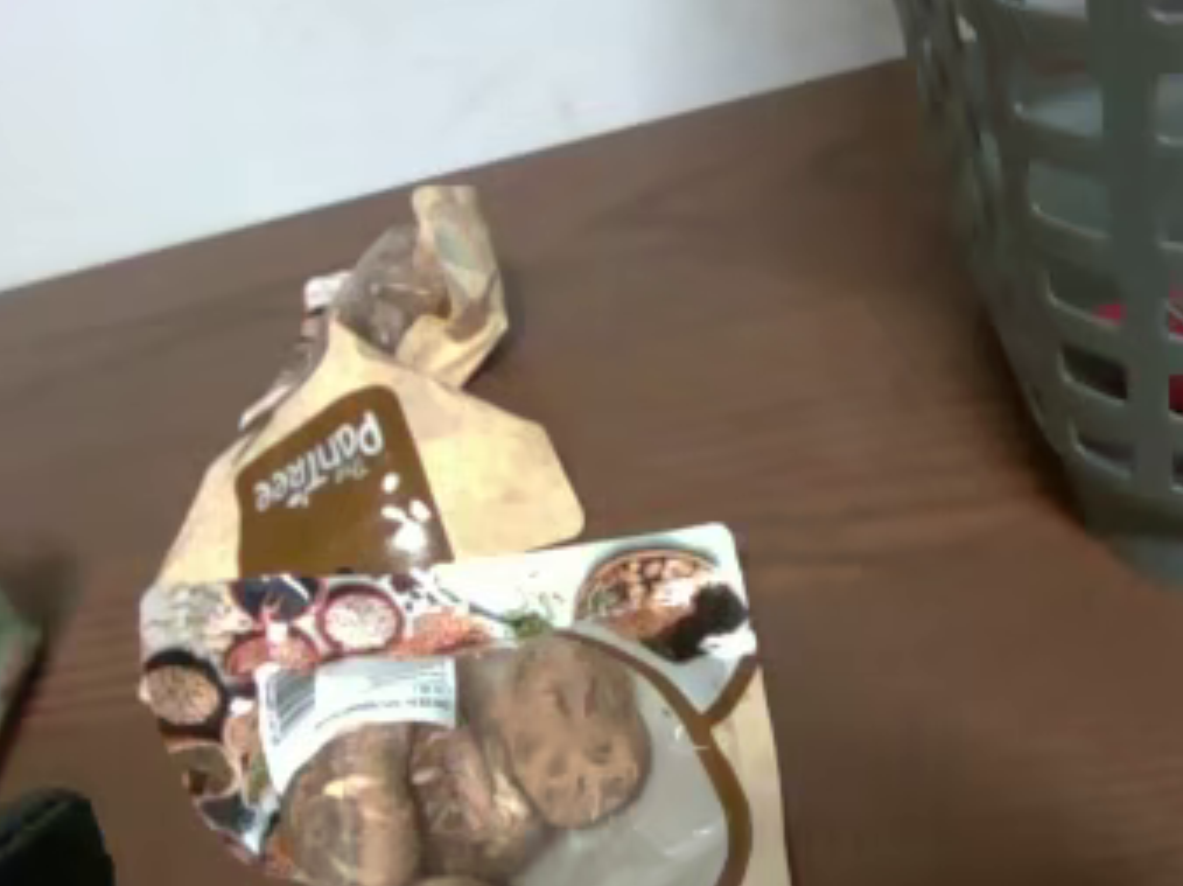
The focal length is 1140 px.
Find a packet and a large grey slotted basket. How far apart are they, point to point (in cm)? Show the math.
Packet: at (502, 779), depth ≈ 25.8 cm
Large grey slotted basket: at (1170, 141), depth ≈ 19.2 cm
Difference in the image plane ≈ 17.6 cm
Depth difference = 25.8 - 19.2 = 6.6 cm
Straight-line distance = √(difference in the image plane² + depth difference²) = √(17.6² + 6.6²) = 18.8 cm
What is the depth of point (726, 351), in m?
0.431
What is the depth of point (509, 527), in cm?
35.9
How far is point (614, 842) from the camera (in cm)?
26.7
